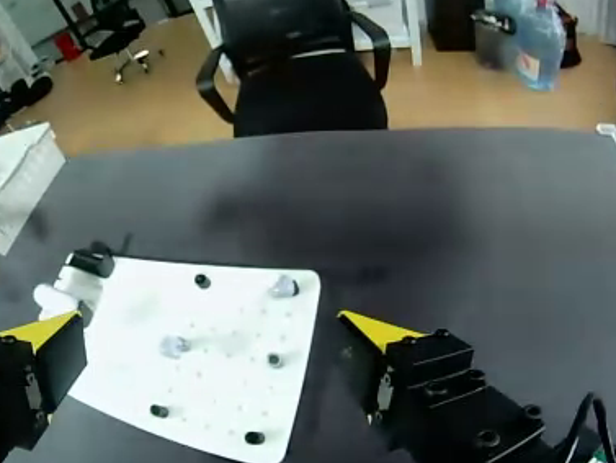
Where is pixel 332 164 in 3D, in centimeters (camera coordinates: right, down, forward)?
(2.7, -7.0, 36.2)

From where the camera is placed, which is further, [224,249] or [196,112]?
[196,112]

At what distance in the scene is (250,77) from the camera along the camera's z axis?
1150 mm

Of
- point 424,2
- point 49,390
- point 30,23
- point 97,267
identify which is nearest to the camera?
point 49,390

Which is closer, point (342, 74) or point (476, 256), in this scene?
point (476, 256)

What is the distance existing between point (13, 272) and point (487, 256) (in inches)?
22.59

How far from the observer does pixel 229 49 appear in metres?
1.086

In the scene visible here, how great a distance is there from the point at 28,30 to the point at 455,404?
207.91 inches

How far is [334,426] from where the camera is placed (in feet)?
0.713

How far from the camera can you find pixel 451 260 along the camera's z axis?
27.4 cm

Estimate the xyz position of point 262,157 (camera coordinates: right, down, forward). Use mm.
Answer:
(-52, -85, 390)

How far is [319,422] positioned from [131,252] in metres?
0.264

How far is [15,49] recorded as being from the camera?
286.4cm

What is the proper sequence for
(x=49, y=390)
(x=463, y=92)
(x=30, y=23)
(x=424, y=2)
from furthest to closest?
1. (x=30, y=23)
2. (x=424, y=2)
3. (x=463, y=92)
4. (x=49, y=390)

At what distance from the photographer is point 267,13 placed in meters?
1.017

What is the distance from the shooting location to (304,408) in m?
0.229

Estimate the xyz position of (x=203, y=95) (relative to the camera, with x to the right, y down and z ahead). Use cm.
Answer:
(-31.4, -42.3, 98.3)

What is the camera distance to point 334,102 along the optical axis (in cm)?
96.9

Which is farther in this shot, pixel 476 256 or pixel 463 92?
pixel 463 92

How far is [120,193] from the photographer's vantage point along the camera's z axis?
1.339ft

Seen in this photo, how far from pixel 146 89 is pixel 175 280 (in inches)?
97.66

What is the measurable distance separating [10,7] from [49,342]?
5.256m

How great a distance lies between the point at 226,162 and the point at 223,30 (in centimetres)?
90.3
